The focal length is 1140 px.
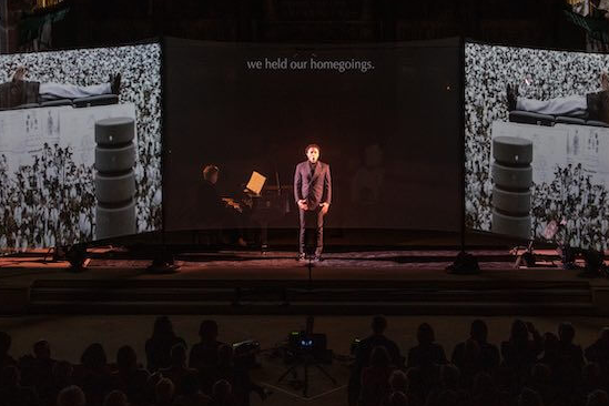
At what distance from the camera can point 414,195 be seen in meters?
19.2

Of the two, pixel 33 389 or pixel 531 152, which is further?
pixel 531 152

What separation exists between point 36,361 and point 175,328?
20.5 ft

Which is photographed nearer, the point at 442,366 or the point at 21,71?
the point at 442,366

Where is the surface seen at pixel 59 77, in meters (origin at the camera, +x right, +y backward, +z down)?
(-3.57, -16.71, -1.84)

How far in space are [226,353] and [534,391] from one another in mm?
3573

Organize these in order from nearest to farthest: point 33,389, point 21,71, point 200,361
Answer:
point 33,389
point 200,361
point 21,71

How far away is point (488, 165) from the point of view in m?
18.1

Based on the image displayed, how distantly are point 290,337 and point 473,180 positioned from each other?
447cm

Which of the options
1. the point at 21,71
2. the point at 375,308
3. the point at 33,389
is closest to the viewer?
the point at 33,389

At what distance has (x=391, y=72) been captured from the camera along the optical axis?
61.6ft

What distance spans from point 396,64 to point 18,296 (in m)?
7.51

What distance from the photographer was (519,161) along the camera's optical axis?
1753 cm

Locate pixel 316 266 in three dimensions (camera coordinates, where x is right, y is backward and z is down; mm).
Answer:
(224, -20989, 1170)

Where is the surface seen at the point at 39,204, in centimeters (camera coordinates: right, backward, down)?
(-390, -1684, 2)

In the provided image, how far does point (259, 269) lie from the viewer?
20.9 m

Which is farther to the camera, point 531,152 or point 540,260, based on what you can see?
point 540,260

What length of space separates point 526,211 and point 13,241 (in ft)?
25.2

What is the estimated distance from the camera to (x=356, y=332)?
18.2m

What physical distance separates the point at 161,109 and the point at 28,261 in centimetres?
535

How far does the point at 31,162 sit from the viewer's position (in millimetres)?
16530

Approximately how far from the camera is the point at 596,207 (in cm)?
1645

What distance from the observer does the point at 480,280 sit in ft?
65.1
